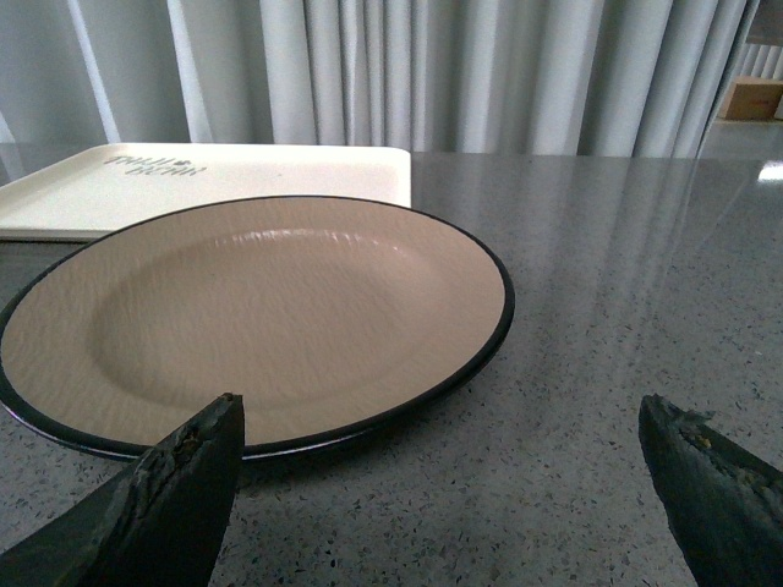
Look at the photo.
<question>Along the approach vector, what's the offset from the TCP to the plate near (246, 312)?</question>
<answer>14.7 centimetres</answer>
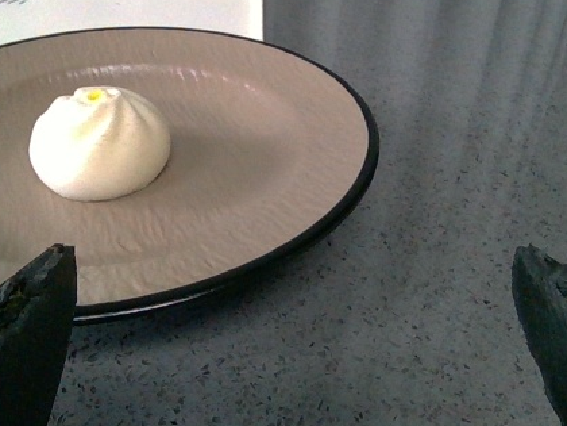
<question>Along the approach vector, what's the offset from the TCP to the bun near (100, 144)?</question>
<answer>10.6 centimetres</answer>
